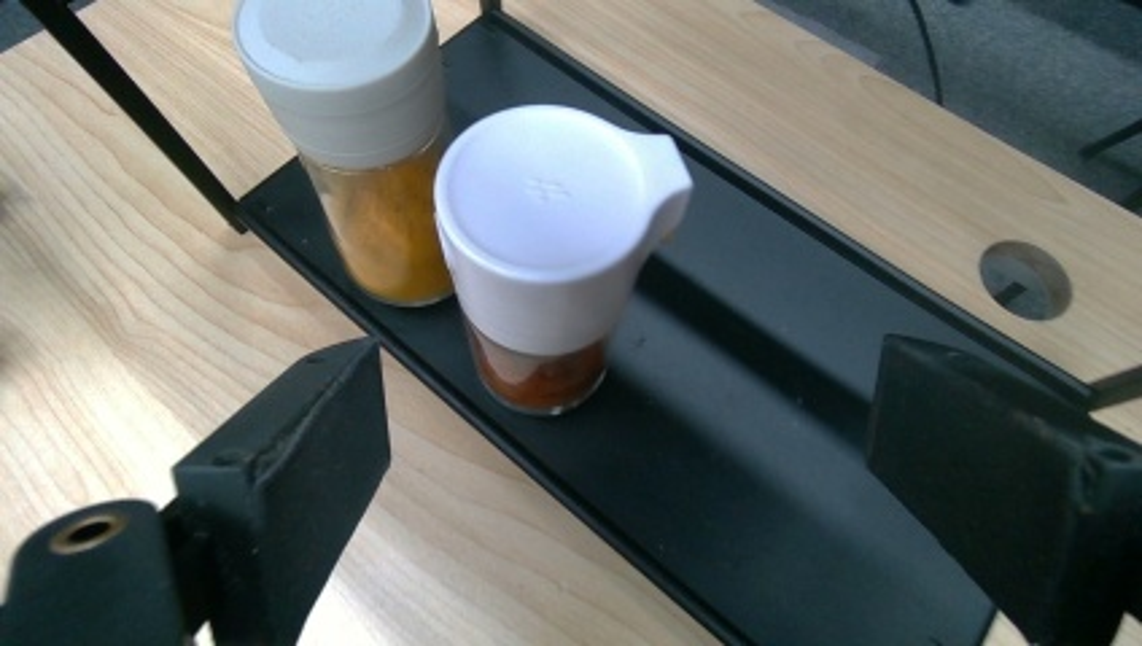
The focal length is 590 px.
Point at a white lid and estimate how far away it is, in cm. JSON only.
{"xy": [338, 55], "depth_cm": 16.1}
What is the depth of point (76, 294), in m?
0.293
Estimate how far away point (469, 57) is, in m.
0.351
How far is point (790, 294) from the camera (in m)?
0.296
